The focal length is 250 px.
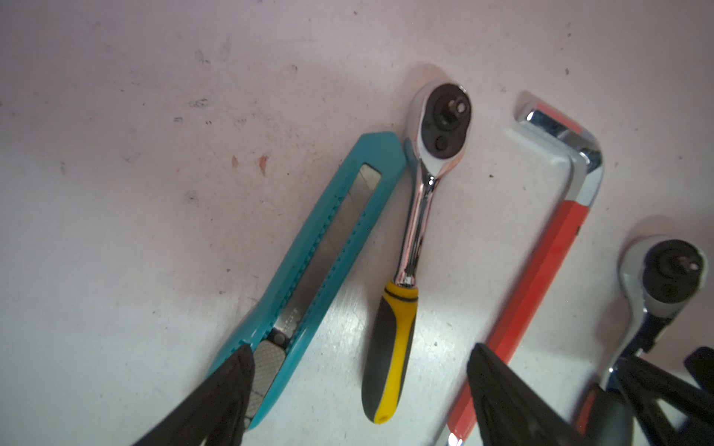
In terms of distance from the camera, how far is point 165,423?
6.0 centimetres

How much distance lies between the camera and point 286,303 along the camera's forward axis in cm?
11.3

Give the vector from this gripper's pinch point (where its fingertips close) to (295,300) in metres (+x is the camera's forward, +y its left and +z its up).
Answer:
(0.021, 0.029, 0.016)

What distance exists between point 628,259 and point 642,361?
48 mm

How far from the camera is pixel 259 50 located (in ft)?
0.353

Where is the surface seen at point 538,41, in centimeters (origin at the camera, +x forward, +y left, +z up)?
(11.6, -8.3, 7.7)

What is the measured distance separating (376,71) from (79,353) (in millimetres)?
188

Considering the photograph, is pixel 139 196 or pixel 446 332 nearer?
pixel 139 196

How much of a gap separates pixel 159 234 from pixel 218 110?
0.060 m

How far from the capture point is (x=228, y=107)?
11.0 centimetres

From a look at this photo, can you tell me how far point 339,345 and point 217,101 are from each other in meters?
0.122

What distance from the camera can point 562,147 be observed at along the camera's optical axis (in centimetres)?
12.2

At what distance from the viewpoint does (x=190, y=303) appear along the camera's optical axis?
0.395 ft

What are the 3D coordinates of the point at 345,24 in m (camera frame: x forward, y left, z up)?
(0.109, 0.006, 0.079)

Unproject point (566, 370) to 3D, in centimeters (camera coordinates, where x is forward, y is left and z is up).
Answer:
(14.2, -11.8, -8.1)

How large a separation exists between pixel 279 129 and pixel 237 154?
0.022 meters

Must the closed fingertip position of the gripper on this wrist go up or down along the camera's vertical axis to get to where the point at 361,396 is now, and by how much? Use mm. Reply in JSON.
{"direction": "down", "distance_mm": 38}

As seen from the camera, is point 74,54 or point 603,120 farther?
point 603,120

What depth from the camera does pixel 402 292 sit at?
0.113m

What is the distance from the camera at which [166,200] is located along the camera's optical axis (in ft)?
0.371

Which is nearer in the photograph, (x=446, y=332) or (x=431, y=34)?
(x=431, y=34)

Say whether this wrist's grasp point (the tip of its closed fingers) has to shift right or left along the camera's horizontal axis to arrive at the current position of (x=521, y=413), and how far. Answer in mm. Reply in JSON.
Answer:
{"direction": "right", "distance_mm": 44}

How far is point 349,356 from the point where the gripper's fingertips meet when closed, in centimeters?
4.0

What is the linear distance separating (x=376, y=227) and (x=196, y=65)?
10.3 centimetres

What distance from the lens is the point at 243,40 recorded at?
4.20 inches
